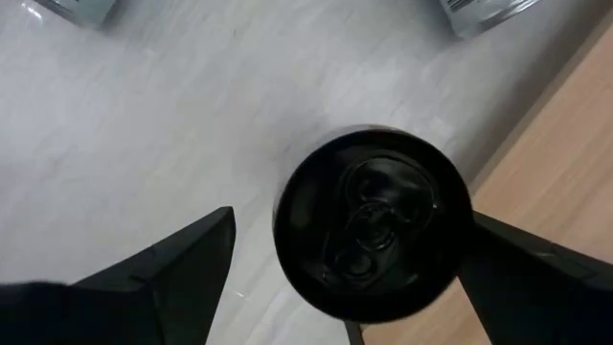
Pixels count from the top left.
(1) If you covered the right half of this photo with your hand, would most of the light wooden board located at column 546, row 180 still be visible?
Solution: No
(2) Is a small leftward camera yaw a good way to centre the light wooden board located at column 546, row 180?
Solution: No
